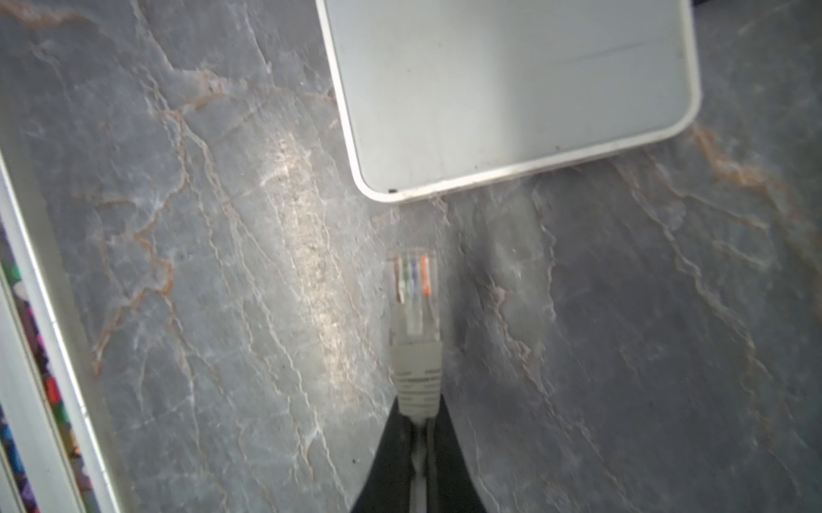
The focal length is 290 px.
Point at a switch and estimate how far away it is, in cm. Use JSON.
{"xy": [512, 89], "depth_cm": 8.5}
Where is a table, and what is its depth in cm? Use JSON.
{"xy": [200, 289], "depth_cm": 11.8}
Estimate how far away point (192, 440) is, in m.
0.124
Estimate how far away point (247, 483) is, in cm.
12.4
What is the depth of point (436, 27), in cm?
8.4
